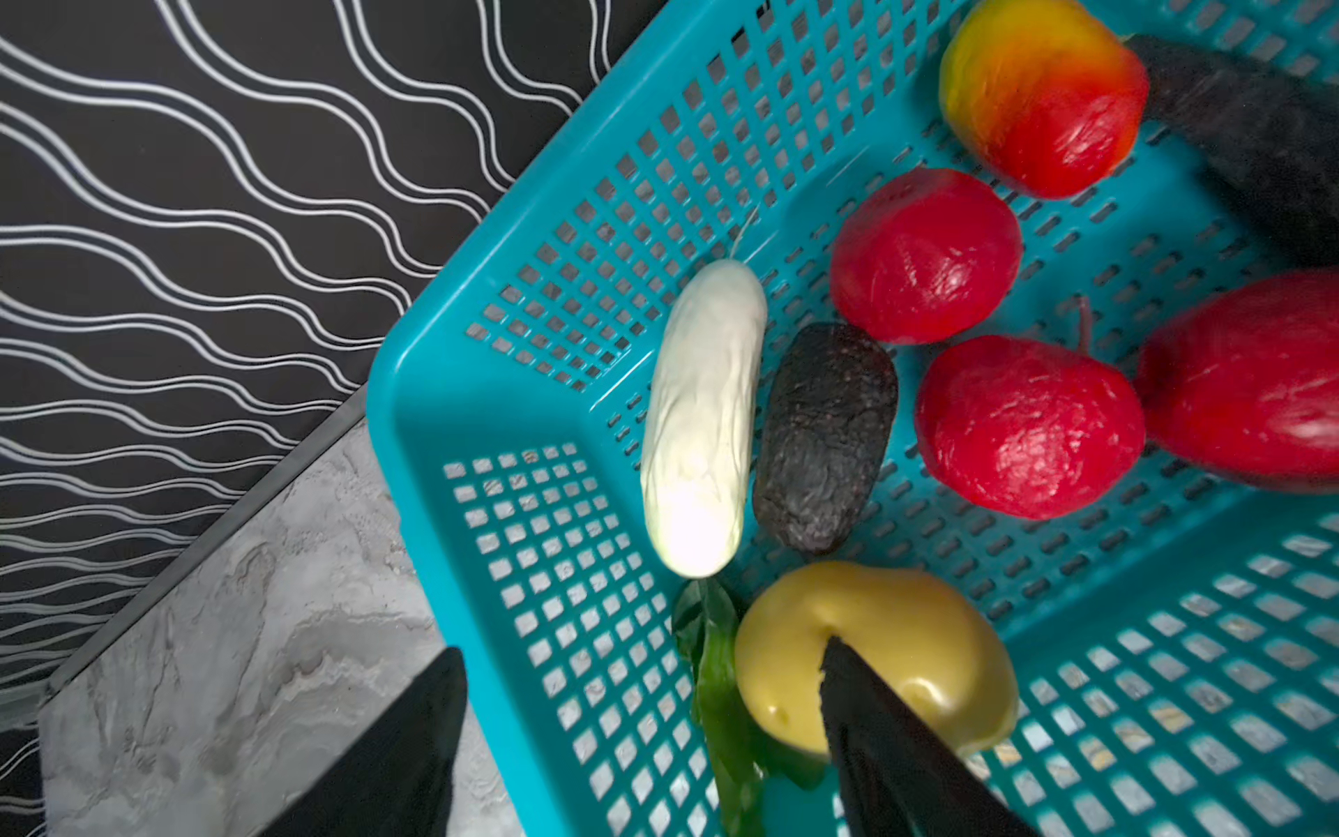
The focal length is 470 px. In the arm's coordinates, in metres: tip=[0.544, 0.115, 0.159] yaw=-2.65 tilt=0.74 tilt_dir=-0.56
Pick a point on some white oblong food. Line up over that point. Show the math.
White oblong food: pixel (704, 385)
Spot straight below the gripper: (764, 565)
Offset right in the image: about -0.011 m
Offset up in the image: about 0.073 m
Image right, in the arm's axes = (cos(yaw), sin(yaw)) = (cos(-2.65), sin(-2.65)) = (-0.882, -0.472)
Image up, in the arm's axes = (-sin(yaw), cos(yaw)) = (0.472, -0.882)
Move = offset right * image right + offset up * image up = -0.011 * (-0.882, -0.472) + 0.073 * (0.472, -0.882) = (0.044, -0.059) m
New position = tip + move = (0.544, 0.115) + (0.044, -0.059) = (0.588, 0.056) m
Length of the move = sqrt(0.044^2 + (-0.059)^2) = 0.074 m
Already lined up (within 0.02 m)? 0.074 >= 0.02, so no
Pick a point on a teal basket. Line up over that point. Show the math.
Teal basket: pixel (1160, 605)
Spot straight below the gripper: (764, 565)
Offset right in the image: about 0.132 m
Offset up in the image: about -0.003 m
Image right, in the arm's axes = (cos(yaw), sin(yaw)) = (cos(-2.65), sin(-2.65)) = (-0.882, -0.472)
Image up, in the arm's axes = (-sin(yaw), cos(yaw)) = (0.472, -0.882)
Move = offset right * image right + offset up * image up = 0.132 * (-0.882, -0.472) + (-0.003) * (0.472, -0.882) = (-0.118, -0.060) m
New position = tip + move = (0.544, 0.115) + (-0.118, -0.060) = (0.426, 0.055) m
Length of the move = sqrt((-0.118)^2 + (-0.060)^2) = 0.132 m
Already lined up (within 0.02 m)? 0.132 >= 0.02, so no
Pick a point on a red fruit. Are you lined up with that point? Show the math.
Red fruit: pixel (927, 251)
Spot straight below the gripper: (764, 565)
Offset right in the image: about 0.070 m
Offset up in the image: about 0.107 m
Image right, in the arm's axes = (cos(yaw), sin(yaw)) = (cos(-2.65), sin(-2.65)) = (-0.882, -0.472)
Image up, in the arm's axes = (-sin(yaw), cos(yaw)) = (0.472, -0.882)
Move = offset right * image right + offset up * image up = 0.070 * (-0.882, -0.472) + 0.107 * (0.472, -0.882) = (-0.011, -0.127) m
New position = tip + move = (0.544, 0.115) + (-0.011, -0.127) = (0.533, -0.012) m
Length of the move = sqrt((-0.011)^2 + (-0.127)^2) = 0.127 m
Lined up (within 0.02 m)? 0.127 >= 0.02, so no
